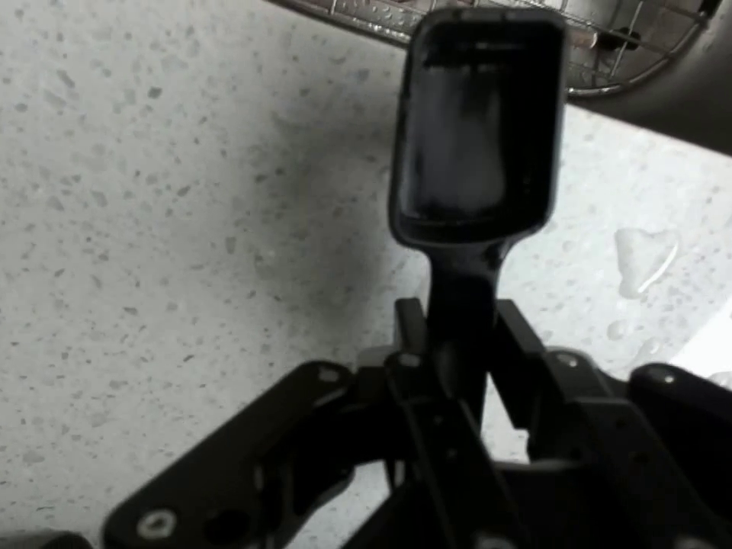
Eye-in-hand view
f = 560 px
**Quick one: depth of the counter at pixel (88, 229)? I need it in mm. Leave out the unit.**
158

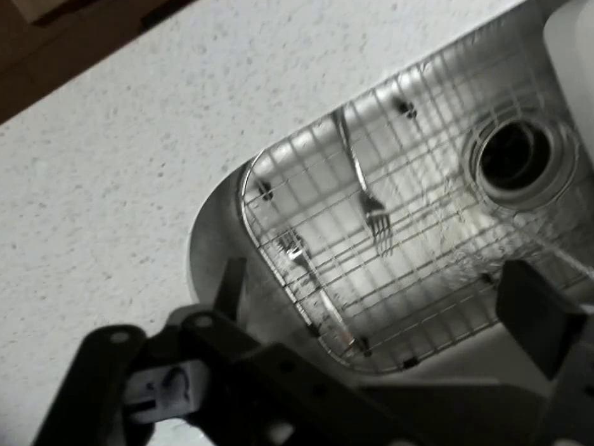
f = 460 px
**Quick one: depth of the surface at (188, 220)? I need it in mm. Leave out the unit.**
322

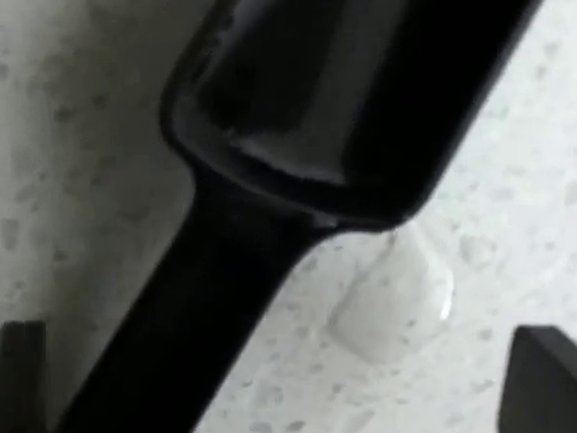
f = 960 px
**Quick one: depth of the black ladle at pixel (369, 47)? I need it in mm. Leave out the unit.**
139

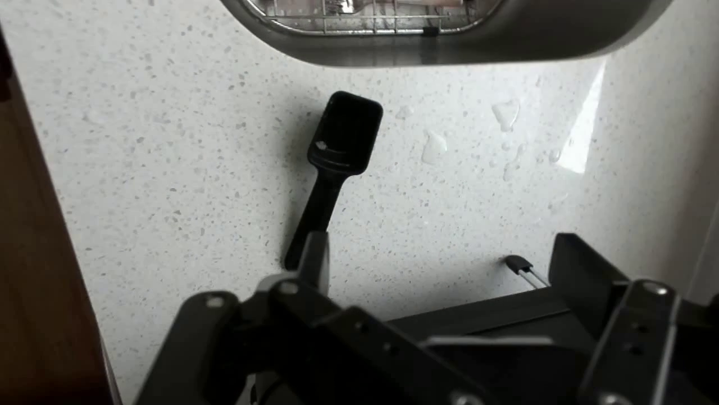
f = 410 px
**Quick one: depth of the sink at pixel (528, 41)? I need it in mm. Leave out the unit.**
458

